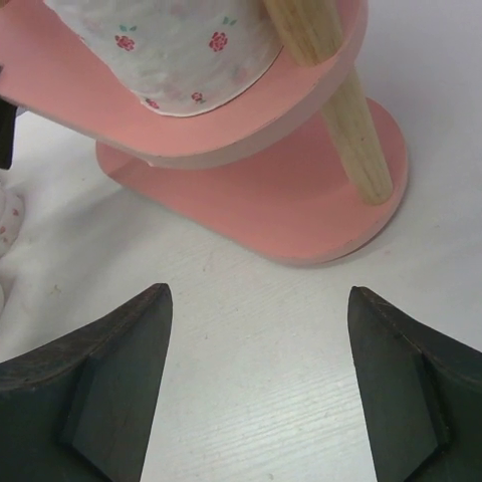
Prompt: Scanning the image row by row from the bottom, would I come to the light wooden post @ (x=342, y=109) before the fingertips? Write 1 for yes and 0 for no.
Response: 0

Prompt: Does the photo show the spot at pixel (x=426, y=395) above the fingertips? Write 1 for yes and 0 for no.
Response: 0

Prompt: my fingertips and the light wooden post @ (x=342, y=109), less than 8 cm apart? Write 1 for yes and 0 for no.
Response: 0

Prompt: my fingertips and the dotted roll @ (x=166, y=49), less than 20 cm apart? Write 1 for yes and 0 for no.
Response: 1

